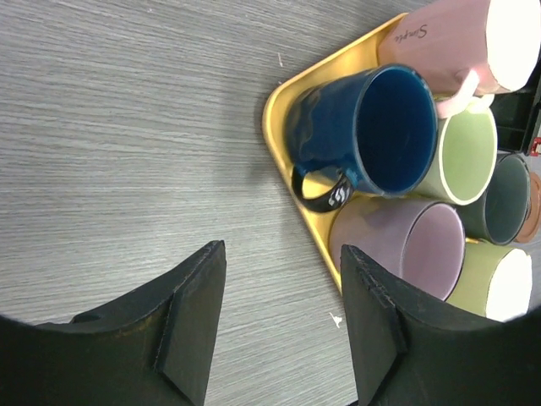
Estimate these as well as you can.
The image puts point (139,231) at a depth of 247 millimeters.
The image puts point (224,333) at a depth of 291 millimeters.
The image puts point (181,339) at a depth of 88 millimeters.
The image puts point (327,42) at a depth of 312 millimeters.
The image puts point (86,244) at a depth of 231 millimeters.
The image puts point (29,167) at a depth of 211 millimeters.
